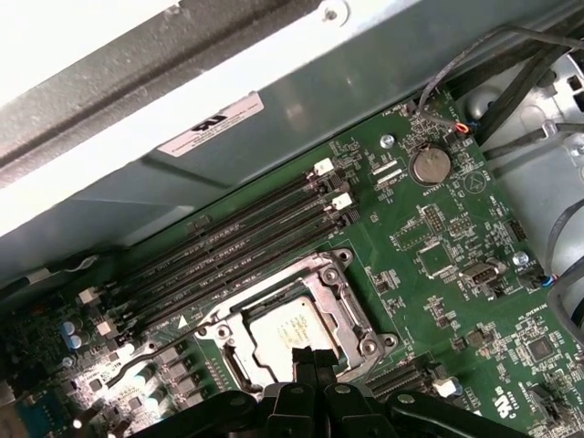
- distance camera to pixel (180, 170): 12.1 cm.
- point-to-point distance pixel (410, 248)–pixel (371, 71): 11.1 cm.
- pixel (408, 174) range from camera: 20.5 cm.
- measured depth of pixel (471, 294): 20.5 cm.
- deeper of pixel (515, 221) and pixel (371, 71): Pixel (515, 221).
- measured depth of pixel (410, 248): 20.6 cm.
